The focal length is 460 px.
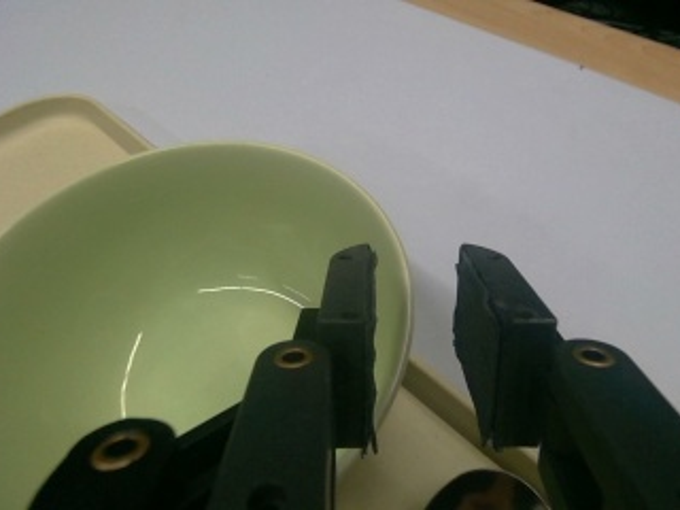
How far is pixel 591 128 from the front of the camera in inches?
9.54

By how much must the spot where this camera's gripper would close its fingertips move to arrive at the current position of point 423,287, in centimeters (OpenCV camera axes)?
(1.8, 0.7, 8.2)

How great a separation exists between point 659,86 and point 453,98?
0.15m

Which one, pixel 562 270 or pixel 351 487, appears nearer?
pixel 351 487

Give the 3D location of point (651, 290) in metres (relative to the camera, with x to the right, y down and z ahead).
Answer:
(0.130, 0.015, 0.182)

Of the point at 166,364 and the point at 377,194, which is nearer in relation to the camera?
the point at 166,364

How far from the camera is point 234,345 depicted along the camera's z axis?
0.17 metres

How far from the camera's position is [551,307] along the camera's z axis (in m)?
0.18

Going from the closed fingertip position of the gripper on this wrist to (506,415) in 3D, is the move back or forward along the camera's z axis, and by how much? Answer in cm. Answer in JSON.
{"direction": "back", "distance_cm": 3.8}

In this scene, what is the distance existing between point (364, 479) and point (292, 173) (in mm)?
101

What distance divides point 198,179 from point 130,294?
0.160ft

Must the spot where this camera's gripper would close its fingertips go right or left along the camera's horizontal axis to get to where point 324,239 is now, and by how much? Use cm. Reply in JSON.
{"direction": "left", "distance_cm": 2.3}

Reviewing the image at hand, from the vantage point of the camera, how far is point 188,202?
0.16m

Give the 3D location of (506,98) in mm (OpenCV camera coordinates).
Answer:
(98, -91, 263)

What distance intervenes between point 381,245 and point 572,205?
141 mm

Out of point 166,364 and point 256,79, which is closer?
point 166,364

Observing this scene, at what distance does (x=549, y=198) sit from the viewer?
0.21 meters

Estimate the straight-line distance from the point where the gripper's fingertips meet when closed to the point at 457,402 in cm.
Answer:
6.1

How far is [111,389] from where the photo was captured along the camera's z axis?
16.2 centimetres

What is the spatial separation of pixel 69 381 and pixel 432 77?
0.799ft

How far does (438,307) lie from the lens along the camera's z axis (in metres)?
0.19

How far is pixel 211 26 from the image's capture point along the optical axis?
13.35 inches

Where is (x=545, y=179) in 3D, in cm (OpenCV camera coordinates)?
(10.2, -3.8, 22.3)

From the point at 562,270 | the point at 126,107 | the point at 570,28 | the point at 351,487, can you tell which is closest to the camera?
the point at 351,487

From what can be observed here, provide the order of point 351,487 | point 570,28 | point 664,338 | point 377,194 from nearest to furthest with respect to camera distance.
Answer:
point 351,487, point 664,338, point 377,194, point 570,28

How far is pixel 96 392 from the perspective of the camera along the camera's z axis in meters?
0.16
